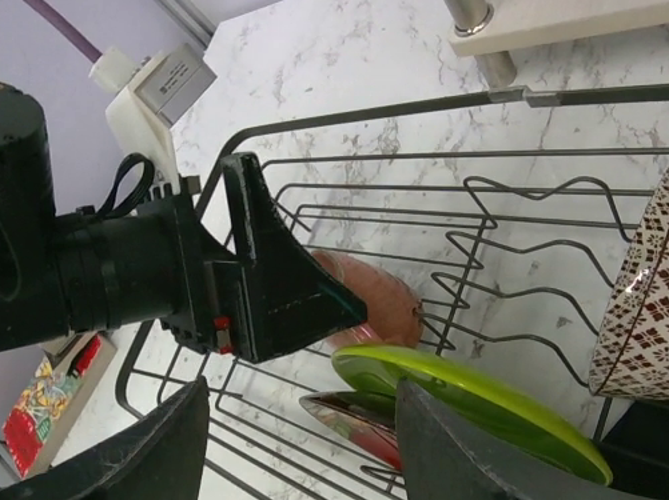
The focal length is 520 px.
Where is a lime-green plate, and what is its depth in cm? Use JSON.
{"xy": [496, 407], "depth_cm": 21.1}
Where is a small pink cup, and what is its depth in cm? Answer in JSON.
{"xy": [393, 323], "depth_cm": 34.7}
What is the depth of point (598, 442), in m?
0.294
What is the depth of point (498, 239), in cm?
38.9
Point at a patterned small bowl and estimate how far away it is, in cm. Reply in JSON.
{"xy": [668, 332], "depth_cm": 19.8}
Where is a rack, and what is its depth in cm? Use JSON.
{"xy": [522, 232], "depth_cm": 37.8}
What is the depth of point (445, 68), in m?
0.488
